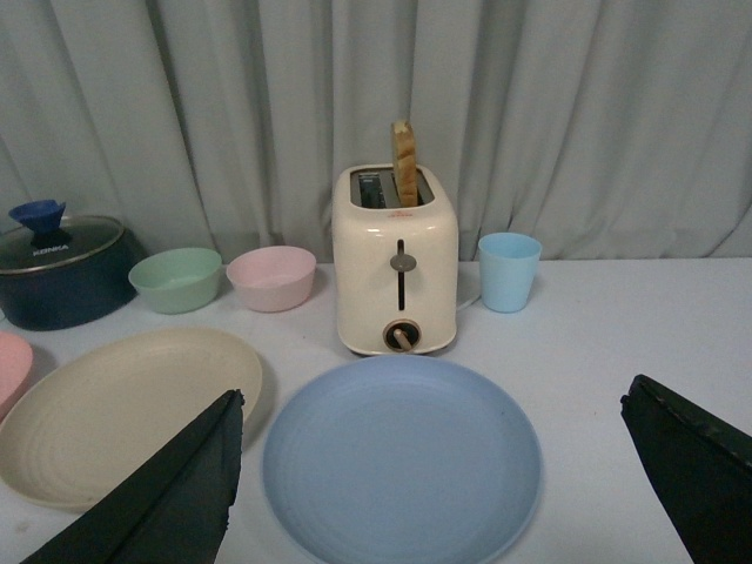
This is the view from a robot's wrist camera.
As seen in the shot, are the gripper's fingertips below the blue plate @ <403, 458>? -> No.
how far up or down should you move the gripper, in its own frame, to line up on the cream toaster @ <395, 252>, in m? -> Move 0.124 metres down.
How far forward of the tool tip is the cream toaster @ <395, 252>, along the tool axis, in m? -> Something like 0.328 metres.
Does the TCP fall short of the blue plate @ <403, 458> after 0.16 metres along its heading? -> yes
